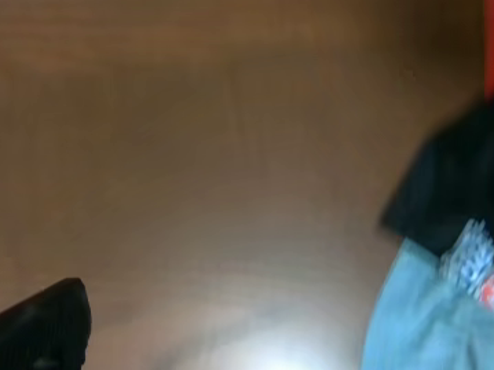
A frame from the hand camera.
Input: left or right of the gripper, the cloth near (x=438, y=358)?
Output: right
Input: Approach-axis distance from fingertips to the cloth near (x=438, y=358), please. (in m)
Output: 0.121
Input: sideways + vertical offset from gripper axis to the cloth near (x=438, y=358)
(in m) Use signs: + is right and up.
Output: [0.080, -0.155]
